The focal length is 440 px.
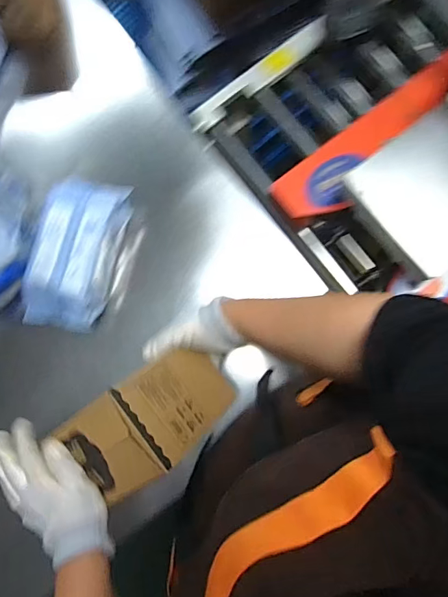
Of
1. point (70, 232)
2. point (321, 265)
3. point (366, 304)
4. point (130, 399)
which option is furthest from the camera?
point (321, 265)

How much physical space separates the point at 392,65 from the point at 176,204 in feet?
1.430

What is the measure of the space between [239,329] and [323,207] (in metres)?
0.234

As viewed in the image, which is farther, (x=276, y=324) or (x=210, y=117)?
(x=210, y=117)

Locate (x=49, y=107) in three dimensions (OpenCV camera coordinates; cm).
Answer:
(-32.9, -36.0, 83.0)

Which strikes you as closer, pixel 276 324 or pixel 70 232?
pixel 276 324

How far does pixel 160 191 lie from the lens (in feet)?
2.361

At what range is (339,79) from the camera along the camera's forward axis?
2.404 ft

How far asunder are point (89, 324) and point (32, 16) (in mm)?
512

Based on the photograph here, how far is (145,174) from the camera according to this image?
0.720 m

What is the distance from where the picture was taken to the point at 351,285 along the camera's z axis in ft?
2.220

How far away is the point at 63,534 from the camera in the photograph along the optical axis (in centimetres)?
44.8

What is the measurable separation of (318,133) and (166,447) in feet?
1.929

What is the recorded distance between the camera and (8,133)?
0.788 m

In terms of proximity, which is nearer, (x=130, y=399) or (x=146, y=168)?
(x=130, y=399)

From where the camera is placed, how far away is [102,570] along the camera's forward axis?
0.438 meters

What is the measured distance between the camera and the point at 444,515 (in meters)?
0.199

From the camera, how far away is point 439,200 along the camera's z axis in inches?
23.10

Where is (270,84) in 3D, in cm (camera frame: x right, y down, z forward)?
(7.8, -35.8, 73.7)

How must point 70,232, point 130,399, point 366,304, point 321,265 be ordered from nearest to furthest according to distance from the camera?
point 366,304 → point 130,399 → point 70,232 → point 321,265

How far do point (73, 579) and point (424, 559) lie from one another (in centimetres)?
37.0

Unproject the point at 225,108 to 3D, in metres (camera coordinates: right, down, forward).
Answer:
(0.003, -0.314, 0.727)

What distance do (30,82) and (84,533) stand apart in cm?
75.3
